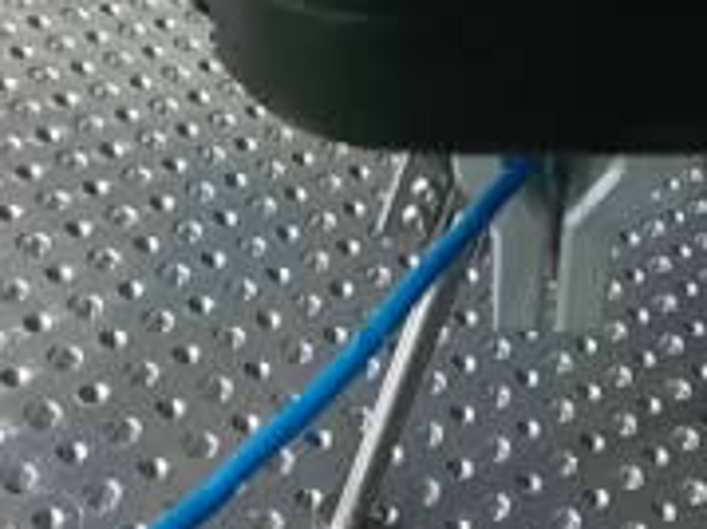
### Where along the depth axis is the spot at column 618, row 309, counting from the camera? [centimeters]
roughly 39.3 centimeters

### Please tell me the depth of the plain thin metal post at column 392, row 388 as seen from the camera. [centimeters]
roughly 26.3 centimeters

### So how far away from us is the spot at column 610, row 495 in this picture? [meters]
roughly 0.334 meters

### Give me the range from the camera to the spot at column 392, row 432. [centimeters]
roughly 27.2 centimeters

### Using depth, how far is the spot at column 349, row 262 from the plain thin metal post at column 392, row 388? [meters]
roughly 0.121 meters

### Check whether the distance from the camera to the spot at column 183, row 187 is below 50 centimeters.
yes

